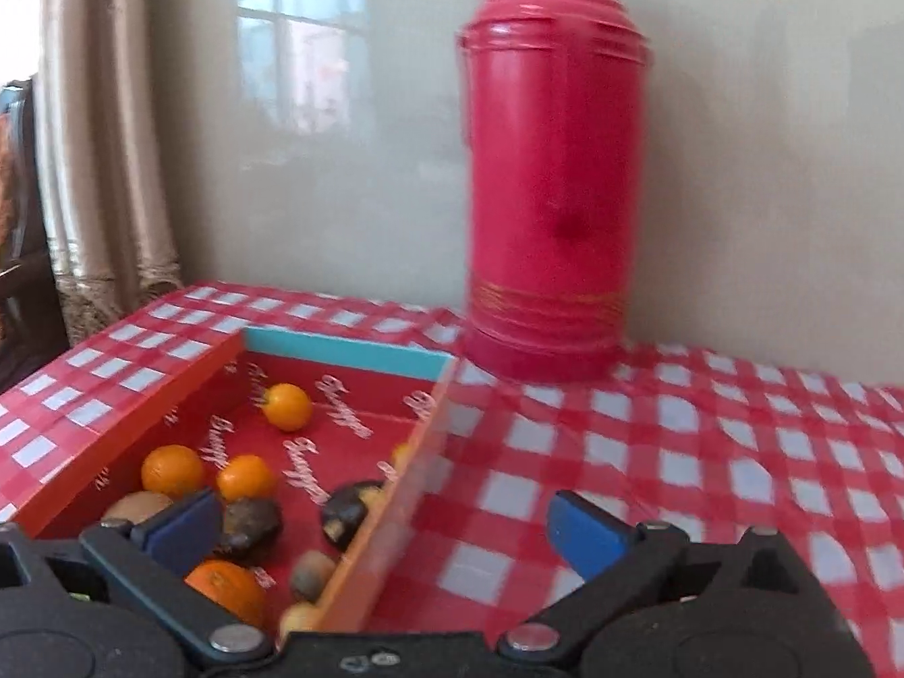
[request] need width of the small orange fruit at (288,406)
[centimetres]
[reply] 3.6 cm
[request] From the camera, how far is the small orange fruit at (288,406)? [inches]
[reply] 13.2 in
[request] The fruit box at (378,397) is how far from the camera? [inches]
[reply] 13.8 in
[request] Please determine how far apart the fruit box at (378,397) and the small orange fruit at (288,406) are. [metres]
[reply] 0.062 m
